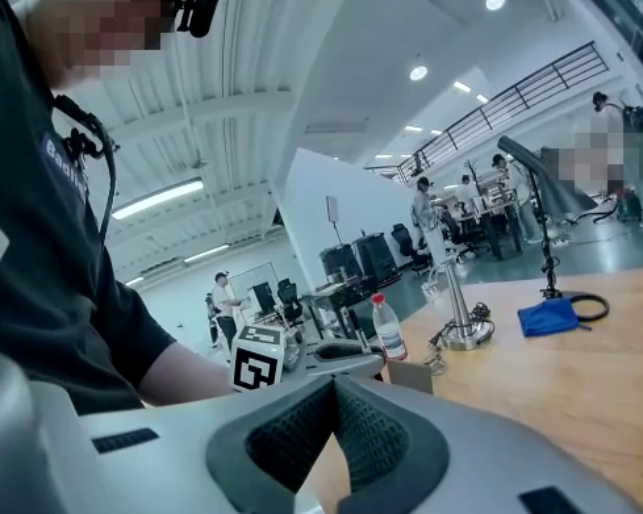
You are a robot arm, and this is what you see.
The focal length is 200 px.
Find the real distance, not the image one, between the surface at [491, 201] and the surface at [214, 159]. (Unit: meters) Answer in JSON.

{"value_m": 4.37}

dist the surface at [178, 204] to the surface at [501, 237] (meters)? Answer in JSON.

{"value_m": 5.89}

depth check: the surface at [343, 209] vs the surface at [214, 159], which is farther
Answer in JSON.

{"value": "surface at [343, 209]"}

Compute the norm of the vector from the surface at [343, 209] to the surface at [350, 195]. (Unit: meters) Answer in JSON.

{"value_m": 0.38}

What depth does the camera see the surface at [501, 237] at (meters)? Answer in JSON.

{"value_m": 3.00}

